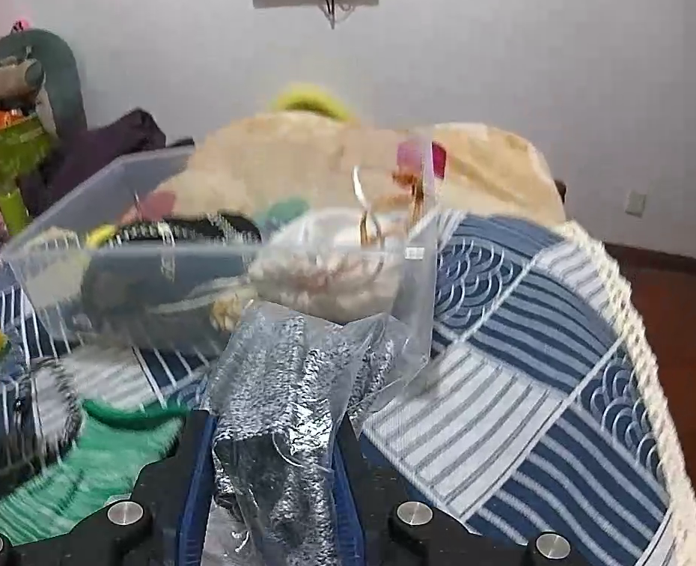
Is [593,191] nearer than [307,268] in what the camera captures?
No

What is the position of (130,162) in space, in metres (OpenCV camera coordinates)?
(-0.178, -0.105, 0.349)

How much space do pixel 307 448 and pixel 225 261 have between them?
0.13 m

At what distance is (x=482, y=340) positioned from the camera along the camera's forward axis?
0.24 meters

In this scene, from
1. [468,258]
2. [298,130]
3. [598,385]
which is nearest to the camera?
[598,385]

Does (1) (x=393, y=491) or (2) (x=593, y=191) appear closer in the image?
(1) (x=393, y=491)

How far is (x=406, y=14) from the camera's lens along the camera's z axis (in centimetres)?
133.2

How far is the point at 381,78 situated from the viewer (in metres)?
1.46

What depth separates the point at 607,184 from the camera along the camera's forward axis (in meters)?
1.54

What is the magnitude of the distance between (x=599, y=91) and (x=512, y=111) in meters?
0.35

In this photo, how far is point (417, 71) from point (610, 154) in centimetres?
77.4

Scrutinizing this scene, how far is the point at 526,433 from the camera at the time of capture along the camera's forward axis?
0.19 m

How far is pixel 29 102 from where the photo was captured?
1371mm

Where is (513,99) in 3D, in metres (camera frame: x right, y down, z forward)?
(0.590, -0.628, 1.440)

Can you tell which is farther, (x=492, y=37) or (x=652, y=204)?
(x=652, y=204)

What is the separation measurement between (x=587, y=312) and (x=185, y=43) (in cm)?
163.0

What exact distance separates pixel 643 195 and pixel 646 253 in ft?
0.82

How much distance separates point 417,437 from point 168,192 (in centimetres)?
29.0

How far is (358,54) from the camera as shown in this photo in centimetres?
142.4

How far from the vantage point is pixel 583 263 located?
0.929ft

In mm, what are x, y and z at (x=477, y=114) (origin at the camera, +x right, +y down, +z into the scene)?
(465, -577, 1490)

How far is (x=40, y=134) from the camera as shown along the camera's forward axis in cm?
138.0

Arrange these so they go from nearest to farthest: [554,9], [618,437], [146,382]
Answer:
[618,437]
[146,382]
[554,9]
